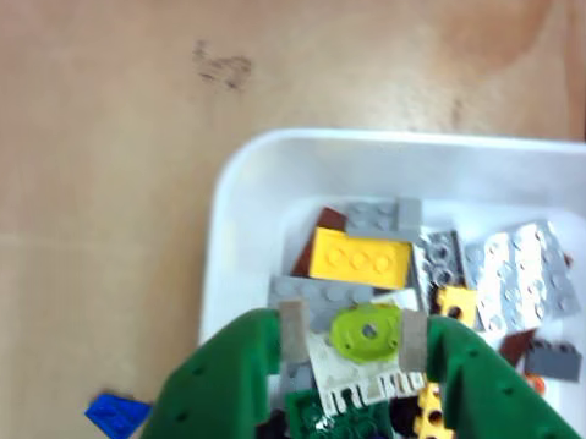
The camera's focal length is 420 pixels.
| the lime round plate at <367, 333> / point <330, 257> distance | 3.4 centimeters |
